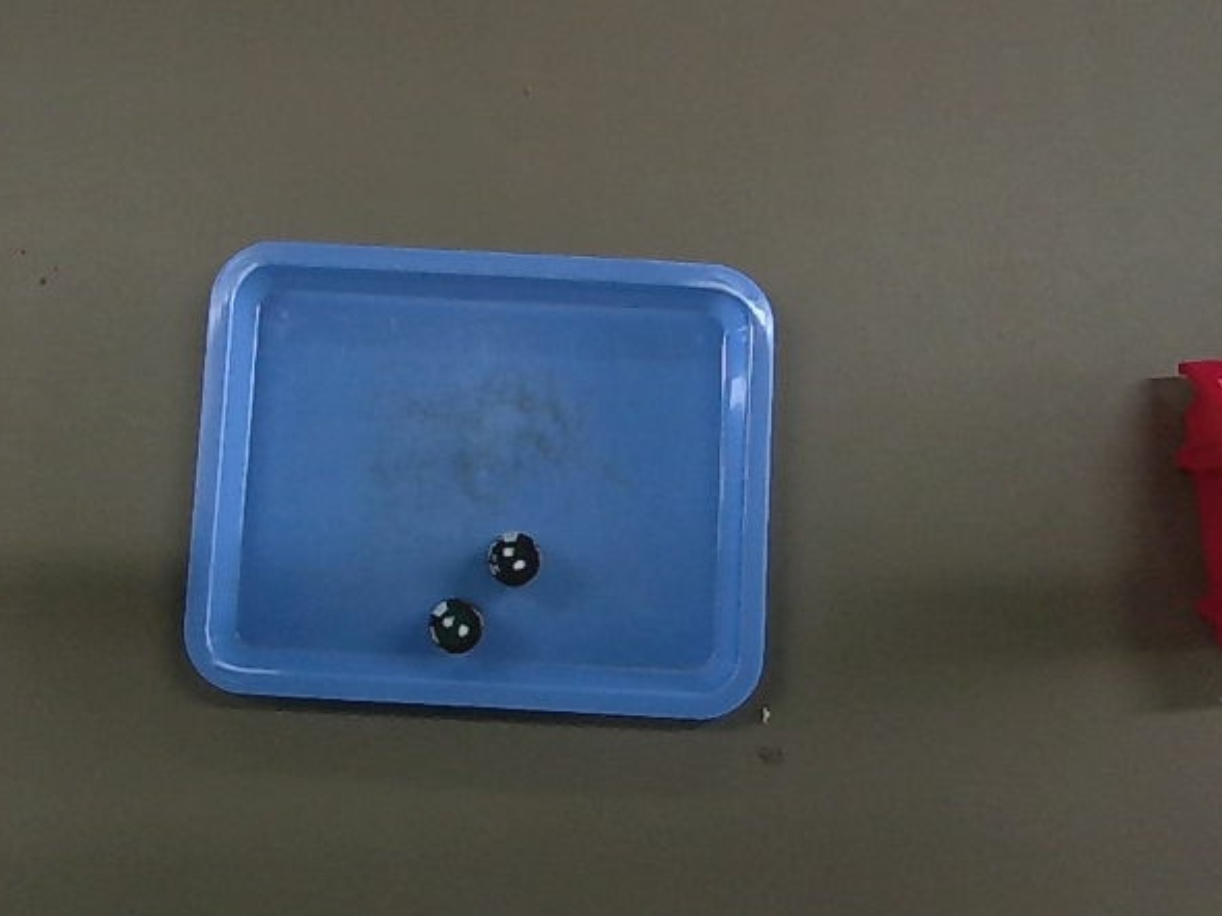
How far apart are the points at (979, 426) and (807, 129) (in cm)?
21.0
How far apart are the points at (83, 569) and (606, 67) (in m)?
0.44
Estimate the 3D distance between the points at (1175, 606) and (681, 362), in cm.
32.6
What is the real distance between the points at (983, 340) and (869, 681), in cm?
21.8
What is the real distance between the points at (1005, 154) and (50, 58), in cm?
59.6
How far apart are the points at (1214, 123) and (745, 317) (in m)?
0.32
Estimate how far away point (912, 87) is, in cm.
87.9
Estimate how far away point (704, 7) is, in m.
0.89
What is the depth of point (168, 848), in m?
0.82
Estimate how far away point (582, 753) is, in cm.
83.7
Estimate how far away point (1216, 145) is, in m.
0.88
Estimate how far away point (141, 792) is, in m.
0.84
